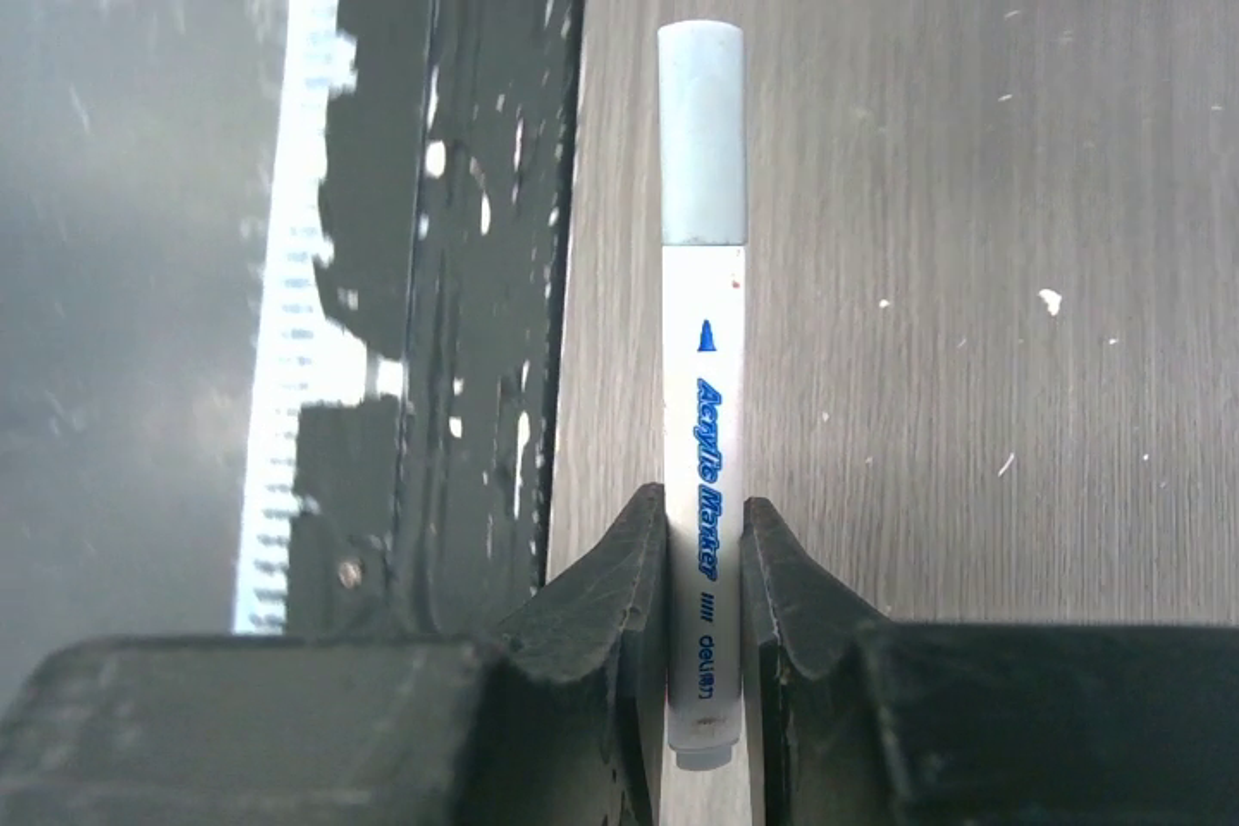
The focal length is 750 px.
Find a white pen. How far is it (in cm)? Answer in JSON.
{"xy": [701, 43], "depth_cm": 10.0}
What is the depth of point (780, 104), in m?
0.30
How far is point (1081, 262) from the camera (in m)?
0.28
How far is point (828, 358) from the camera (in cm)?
29.0
